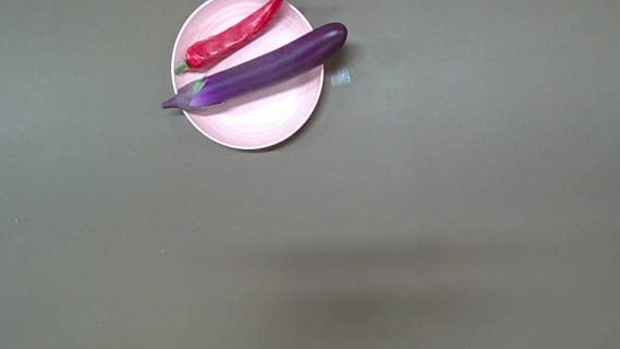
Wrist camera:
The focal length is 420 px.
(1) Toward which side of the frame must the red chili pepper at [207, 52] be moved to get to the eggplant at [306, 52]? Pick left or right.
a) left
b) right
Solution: b
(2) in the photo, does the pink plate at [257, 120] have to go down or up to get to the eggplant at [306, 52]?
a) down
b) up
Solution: b
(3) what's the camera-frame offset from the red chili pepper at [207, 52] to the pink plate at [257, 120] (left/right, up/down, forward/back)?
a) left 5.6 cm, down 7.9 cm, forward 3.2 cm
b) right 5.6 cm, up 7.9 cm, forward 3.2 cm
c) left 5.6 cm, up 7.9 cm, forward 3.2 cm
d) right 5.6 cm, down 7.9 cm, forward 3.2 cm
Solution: d
